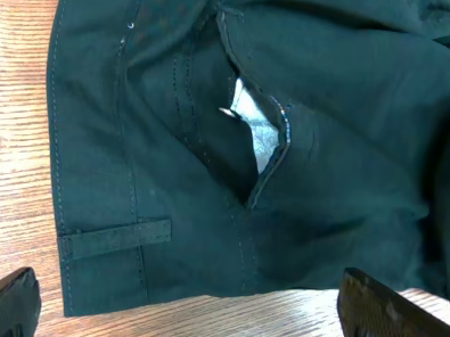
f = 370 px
> Determine the lateral and vertical displacement of the end effector required to align it with the black garment at (390,56) in the gripper frame. No need to be exact.
5 inches right and 1 inch up
> How much approach distance remains between the fingertips and the black garment at (390,56)? No need to be exact.
7 inches
